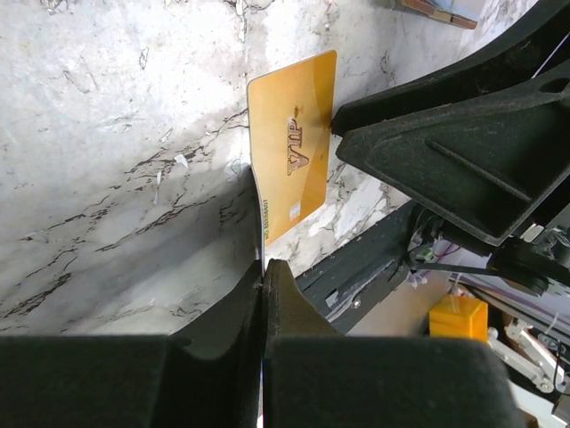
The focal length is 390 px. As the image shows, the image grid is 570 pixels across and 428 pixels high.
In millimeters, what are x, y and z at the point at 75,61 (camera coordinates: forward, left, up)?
(94, 51, 37)

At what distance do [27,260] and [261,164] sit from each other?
0.092 meters

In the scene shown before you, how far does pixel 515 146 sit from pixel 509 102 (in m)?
0.021

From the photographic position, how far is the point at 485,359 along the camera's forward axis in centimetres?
3.3

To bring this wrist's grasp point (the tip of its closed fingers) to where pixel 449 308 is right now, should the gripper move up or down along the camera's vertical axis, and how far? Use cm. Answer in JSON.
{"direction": "down", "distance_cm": 16.1}

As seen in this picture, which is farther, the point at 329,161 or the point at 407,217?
the point at 407,217

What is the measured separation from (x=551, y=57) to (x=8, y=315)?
0.772ft

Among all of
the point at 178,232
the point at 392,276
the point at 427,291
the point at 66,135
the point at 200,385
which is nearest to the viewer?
the point at 200,385

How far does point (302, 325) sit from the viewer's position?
0.083m

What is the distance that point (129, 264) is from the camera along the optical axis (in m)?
0.134

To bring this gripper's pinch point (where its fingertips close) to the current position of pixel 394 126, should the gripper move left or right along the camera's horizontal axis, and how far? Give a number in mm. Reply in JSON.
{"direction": "right", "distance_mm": 50}

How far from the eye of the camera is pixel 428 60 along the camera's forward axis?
250 mm

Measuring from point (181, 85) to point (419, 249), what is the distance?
0.342 metres

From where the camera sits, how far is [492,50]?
18.0 cm

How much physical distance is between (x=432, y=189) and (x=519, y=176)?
0.113 feet

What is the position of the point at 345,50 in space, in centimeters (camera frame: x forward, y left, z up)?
(17.6, -2.7, 7.4)

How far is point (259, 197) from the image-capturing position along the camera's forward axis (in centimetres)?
17.0

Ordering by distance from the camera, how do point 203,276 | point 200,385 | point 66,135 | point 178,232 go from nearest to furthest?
point 200,385
point 66,135
point 178,232
point 203,276

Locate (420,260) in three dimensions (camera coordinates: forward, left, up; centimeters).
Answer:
(40.7, -14.4, -5.0)

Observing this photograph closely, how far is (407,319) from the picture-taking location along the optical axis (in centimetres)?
60.2

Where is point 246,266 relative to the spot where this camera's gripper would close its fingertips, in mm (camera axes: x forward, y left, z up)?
(43, 12, -5)

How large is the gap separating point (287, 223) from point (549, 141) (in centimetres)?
11.9

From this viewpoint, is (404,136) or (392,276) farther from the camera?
(392,276)

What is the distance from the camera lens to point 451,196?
0.169m

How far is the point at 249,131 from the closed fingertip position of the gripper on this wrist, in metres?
0.053

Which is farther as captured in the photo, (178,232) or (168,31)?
(178,232)

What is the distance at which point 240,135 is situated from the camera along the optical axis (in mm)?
148
